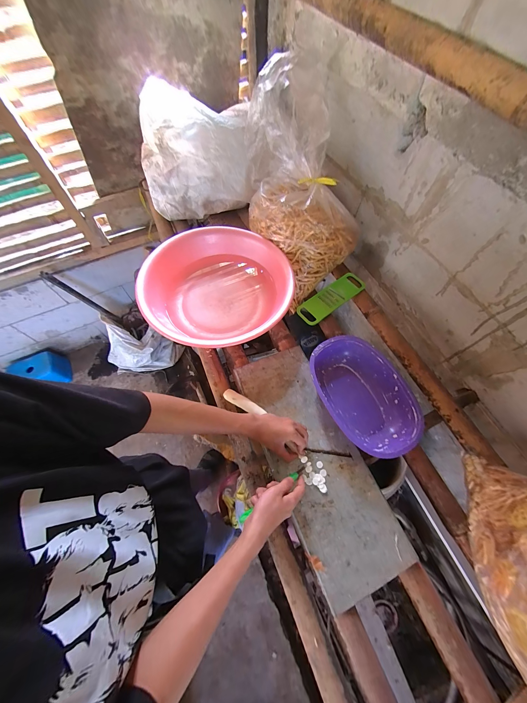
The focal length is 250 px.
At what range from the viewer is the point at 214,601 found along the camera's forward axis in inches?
13.83

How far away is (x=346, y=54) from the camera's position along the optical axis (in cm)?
68.5

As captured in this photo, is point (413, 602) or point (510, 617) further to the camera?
point (413, 602)

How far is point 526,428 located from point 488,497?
230 mm

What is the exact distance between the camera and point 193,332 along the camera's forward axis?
0.687m

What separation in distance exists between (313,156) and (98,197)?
36.67 inches

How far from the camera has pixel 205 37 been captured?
0.921 m

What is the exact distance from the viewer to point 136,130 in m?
0.976

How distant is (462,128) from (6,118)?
1261 millimetres

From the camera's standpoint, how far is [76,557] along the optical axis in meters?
0.245

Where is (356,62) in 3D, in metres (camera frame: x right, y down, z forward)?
(0.248, -0.773, 0.664)

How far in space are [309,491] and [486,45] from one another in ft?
2.834

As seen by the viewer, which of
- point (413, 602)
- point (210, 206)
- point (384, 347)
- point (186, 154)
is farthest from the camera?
point (384, 347)

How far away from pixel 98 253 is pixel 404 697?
1931 millimetres

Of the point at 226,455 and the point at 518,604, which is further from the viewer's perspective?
the point at 226,455

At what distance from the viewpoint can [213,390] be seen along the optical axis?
652 mm

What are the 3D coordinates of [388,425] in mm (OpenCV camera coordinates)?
(316, 188, 626)

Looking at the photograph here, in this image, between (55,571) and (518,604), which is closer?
(55,571)

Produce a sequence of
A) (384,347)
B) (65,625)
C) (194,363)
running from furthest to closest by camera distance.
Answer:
(194,363)
(384,347)
(65,625)

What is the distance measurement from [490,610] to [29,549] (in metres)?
0.695

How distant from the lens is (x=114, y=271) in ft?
4.358

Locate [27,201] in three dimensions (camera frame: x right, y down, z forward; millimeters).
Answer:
(-945, -603, 994)

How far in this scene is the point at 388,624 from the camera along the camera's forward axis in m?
0.876
